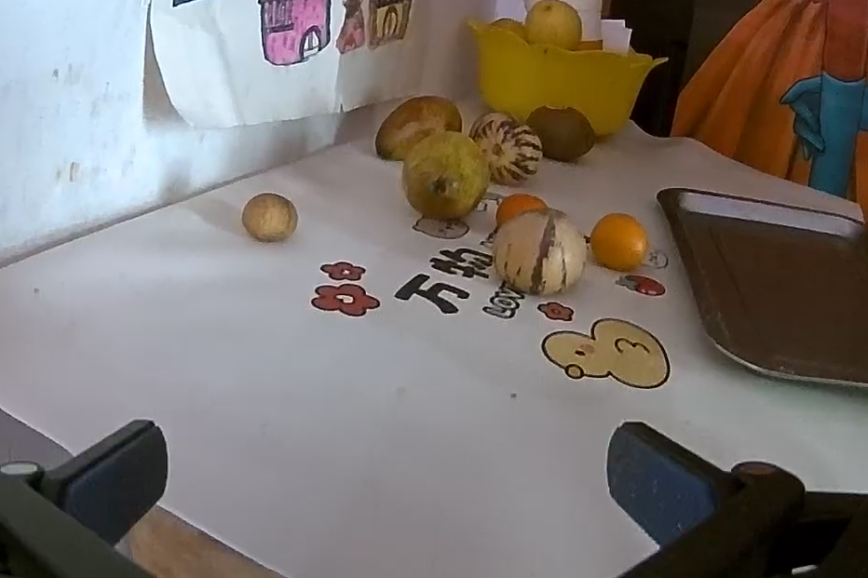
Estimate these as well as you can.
Input: Given that the striped melon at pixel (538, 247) won't move, must the small round brown fruit at pixel (269, 217) go left or right to reach it?
Output: right
Input: If the robot picked up the painted girl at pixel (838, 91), would it need to carry it left or right to reach the small round brown fruit at pixel (269, 217)?
Output: left
Input: If the fingers spread to 2 cm, is the striped melon narrow enough for them?
Output: no
Input: right or left: where does the yellow bowl at pixel (522, 74) have to go to get to the small round brown fruit at pixel (269, 217)?
Output: left
Input: to bring the small round brown fruit at pixel (269, 217) to the painted girl, closer to camera or farther from camera?
Output: farther
Input: When the yellow bowl at pixel (522, 74) is moved over to the striped melon, does it end up farther from the camera or closer to it?
Output: closer
